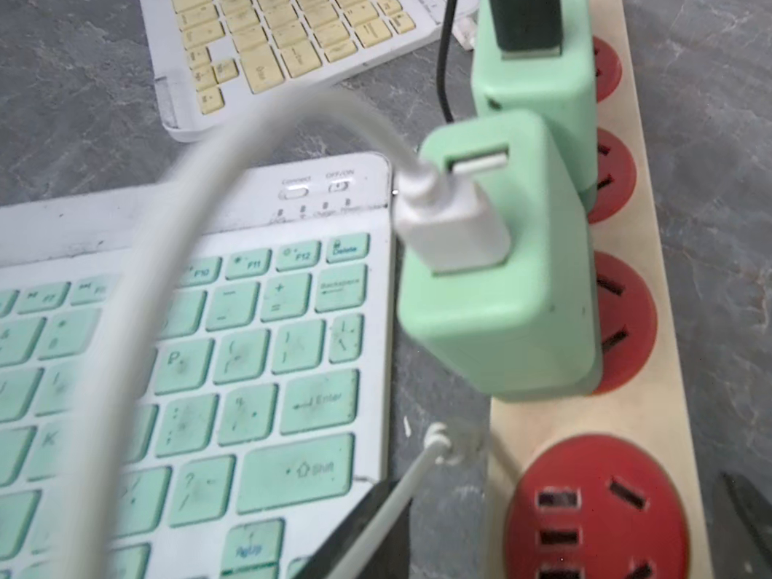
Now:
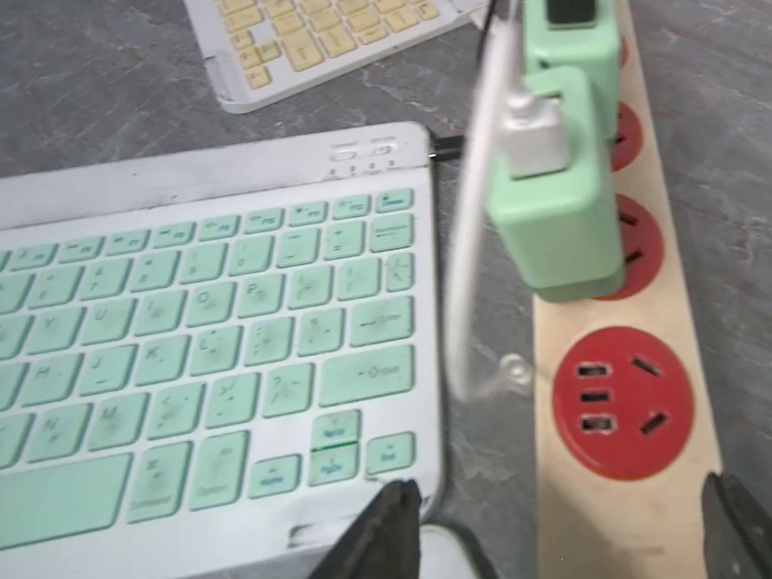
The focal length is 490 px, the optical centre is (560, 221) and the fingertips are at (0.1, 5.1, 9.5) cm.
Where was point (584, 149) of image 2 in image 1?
[530, 231]
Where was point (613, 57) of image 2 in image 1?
[585, 91]
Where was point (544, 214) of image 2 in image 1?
[475, 326]
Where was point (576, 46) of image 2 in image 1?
[534, 80]
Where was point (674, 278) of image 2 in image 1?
[669, 364]
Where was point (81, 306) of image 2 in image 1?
out of view
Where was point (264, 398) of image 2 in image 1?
[172, 500]
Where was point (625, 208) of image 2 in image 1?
[609, 272]
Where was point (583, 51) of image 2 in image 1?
[542, 87]
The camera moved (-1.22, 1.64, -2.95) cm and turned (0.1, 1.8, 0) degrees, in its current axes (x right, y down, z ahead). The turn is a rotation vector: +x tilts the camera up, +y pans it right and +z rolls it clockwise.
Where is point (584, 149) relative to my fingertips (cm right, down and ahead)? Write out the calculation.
Same point in image 1: (530, 231)
Lens distortion: small
Corrected for the turn = (530, 231) rotated by (-0.1, -1.8, 0) degrees = (515, 232)
Shift in y = 232 − 149 = 83 px
Pixels from centre = 232 − 221 = 11 px
Depth = (focal length × move down − pixels from centre × move ahead) / shift = (490 × 1.64 − 11 × (-2.95)) / 83 = (803.6 − (-32.45)) / 83 = 836.05 / 83 = 10.1 cm
Right of the camera = (x − centre x) × depth / focal length = (584 − 560) × 10.1 / 490 = 0.5 cm
Down from the camera = (y − centre y) × depth / focal length = (149 − 221) × 10.1 / 490 = -1.5 cm
From the fingertips = (right, down, depth) − fingertips = (0.5, -1.5, 10.1) − (0.1, 5.1, 9.5) = (0.4, -6.6, 0.6) cm
Would closing now pinch that exact spot? no
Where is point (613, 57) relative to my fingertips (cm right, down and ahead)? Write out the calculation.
Same point in image 1: (585, 91)
Lens distortion: small
Corrected for the turn = (585, 91) rotated by (-0.1, -1.8, 0) degrees = (570, 92)
Shift in x = 570 − 613 = -43 px
Pixels from centre = 570 − 560 = 10 px
Depth = (focal length × move right − pixels from centre × move ahead) / shift = (490 × (-1.22) − 10 × (-2.95)) / (-43) = (-597.8 − (-29.5)) / (-43) = -568.3 / (-43) = 13.2 cm
Right of the camera ≈ 1.4 cm
Down from the camera ≈ -4.1 cm
From the fingertips = (right, down, depth) − fingertips = (1.4, -4.1, 13.2) − (0.1, 5.1, 9.5) = (1.3, -9.2, 3.7) cm
Would closing now pinch that exact spot? no
